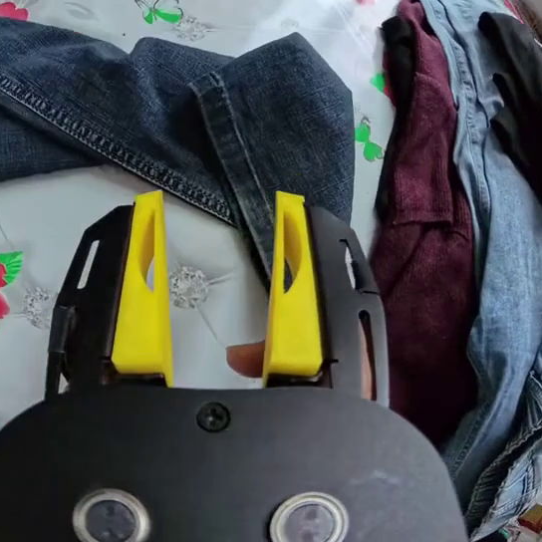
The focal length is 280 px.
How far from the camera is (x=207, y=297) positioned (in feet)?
0.82

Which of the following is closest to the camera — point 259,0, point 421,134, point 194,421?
point 194,421

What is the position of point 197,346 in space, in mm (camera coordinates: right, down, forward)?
(-64, 71, 253)

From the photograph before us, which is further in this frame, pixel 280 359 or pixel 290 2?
pixel 290 2

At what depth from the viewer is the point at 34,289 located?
184mm

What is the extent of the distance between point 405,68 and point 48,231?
458mm

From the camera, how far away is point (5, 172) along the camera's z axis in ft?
0.51

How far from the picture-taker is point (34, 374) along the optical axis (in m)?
0.19

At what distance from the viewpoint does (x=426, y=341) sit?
0.988ft

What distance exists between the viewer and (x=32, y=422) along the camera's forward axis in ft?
0.13

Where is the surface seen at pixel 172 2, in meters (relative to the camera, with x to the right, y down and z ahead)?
(-0.092, -0.286, 0.194)

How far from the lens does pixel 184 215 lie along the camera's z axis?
0.763 feet

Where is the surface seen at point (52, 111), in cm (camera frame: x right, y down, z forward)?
(-18.0, -12.7, 15.7)

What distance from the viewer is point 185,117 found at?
209 millimetres

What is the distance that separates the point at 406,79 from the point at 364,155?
13.6cm

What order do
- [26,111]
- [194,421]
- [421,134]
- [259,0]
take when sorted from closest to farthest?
1. [194,421]
2. [26,111]
3. [259,0]
4. [421,134]

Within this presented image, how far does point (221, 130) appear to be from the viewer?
214 mm

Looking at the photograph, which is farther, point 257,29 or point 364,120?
point 364,120

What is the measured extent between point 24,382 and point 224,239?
0.779 ft

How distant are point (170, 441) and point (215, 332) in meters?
0.21

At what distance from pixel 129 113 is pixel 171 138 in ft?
0.15

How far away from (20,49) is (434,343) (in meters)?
0.53

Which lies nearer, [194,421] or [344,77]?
[194,421]
